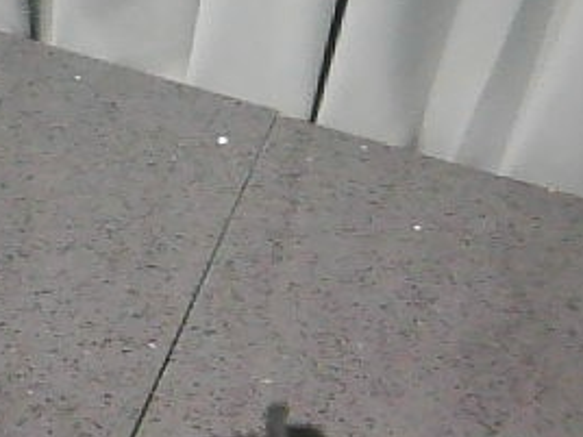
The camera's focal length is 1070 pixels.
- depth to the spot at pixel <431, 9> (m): 0.650
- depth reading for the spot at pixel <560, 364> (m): 0.590
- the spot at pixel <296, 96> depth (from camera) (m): 0.705
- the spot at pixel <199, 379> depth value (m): 0.531
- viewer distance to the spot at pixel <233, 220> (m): 0.630
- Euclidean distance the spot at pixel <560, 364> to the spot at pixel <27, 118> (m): 0.352
